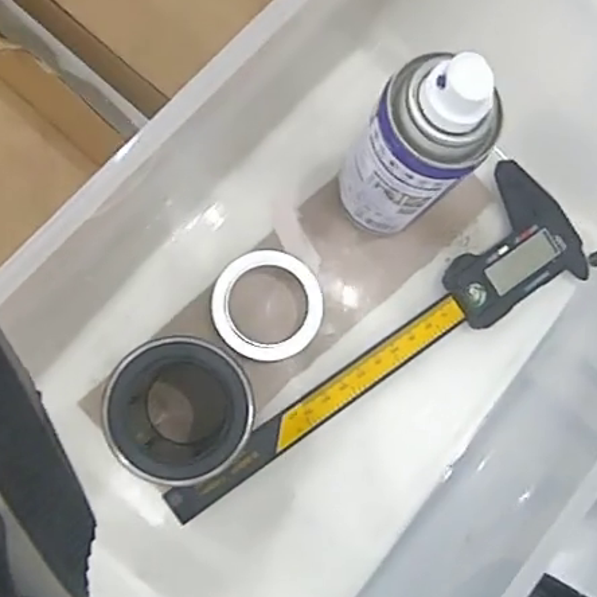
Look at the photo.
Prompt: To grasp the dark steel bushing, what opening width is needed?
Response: about 2.0 inches

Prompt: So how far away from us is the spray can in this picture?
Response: about 8.6 inches

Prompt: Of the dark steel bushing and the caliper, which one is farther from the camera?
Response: the caliper

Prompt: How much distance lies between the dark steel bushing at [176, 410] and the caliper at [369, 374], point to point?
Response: about 3.7 inches

